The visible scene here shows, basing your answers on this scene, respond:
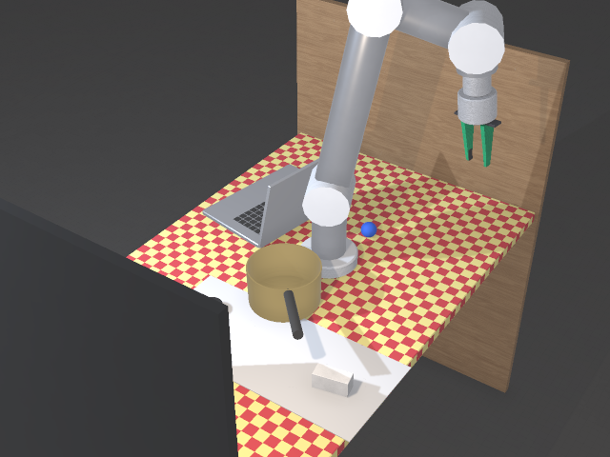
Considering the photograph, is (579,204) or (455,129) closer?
(455,129)

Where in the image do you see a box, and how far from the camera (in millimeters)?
[332,380], 1759 millimeters

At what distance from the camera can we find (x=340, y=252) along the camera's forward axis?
208.4cm

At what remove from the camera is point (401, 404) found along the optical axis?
265.0 cm

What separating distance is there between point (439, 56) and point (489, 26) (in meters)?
0.571

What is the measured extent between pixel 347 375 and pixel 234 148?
7.363 feet

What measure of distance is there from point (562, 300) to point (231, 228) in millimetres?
1370

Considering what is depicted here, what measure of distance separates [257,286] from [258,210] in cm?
41.0

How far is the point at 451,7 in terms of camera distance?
171.5cm

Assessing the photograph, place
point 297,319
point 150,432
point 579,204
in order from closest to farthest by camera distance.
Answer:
1. point 150,432
2. point 297,319
3. point 579,204

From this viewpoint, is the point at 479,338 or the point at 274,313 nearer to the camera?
the point at 274,313

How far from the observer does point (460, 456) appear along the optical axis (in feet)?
8.165

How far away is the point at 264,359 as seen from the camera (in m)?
1.859

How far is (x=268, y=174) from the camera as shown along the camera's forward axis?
2.455 metres

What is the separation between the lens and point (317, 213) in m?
1.988

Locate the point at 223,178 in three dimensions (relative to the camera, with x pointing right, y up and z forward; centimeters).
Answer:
(-34.0, 20.9, 367.6)

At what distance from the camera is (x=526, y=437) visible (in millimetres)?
2545

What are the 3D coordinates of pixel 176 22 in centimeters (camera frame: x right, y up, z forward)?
(-73.0, 117.5, 502.0)
